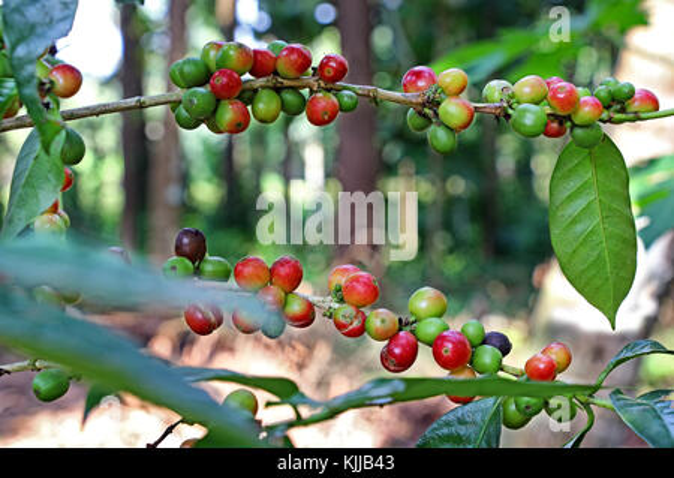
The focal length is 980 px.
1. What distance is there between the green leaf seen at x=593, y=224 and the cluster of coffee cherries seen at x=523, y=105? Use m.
Approximately 0.065 meters.
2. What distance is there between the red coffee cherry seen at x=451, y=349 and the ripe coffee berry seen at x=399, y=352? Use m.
Approximately 0.021 meters.
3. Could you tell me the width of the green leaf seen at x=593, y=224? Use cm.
About 3.5 centimeters across.
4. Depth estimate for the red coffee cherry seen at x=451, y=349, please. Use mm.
It's 359 millimeters away.
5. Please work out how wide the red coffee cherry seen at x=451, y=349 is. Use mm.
I'd put it at 14 millimeters.
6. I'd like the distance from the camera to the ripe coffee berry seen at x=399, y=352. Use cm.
It's roughly 36.8 centimeters from the lens.
